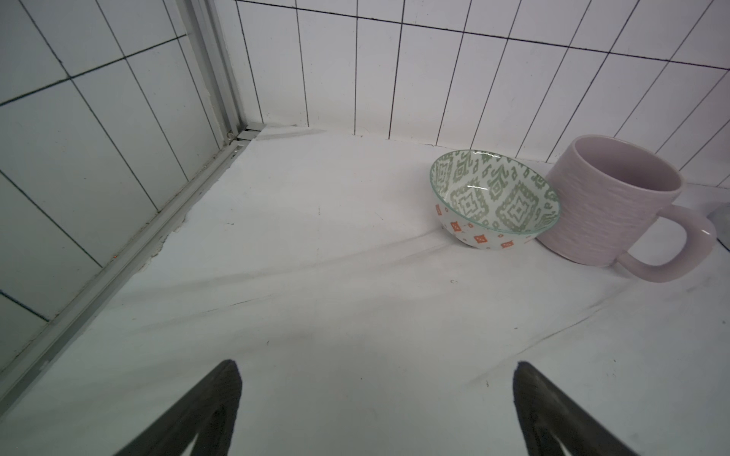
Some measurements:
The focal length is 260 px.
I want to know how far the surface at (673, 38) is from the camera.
11.7 in from the camera.
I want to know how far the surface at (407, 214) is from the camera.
10.6 in from the camera.
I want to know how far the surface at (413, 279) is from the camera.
8.5 in from the camera.
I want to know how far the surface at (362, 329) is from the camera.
7.3 in from the camera.
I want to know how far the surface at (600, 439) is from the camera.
3.4 in from the camera.
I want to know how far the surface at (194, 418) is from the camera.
2.8 in from the camera.
